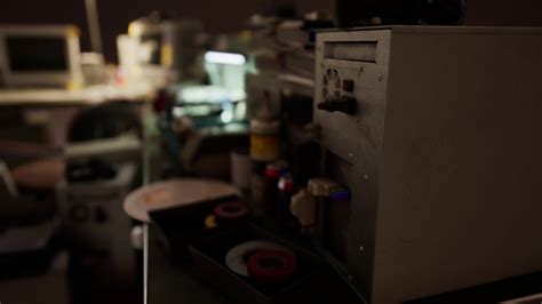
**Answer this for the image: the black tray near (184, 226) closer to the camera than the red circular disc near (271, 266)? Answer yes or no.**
no

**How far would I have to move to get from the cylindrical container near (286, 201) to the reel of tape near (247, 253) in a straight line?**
The straight-line distance between the cylindrical container near (286, 201) and the reel of tape near (247, 253) is 16.2 centimetres.

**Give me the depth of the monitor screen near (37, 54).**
The distance from the camera to the monitor screen near (37, 54) is 295.1 centimetres.

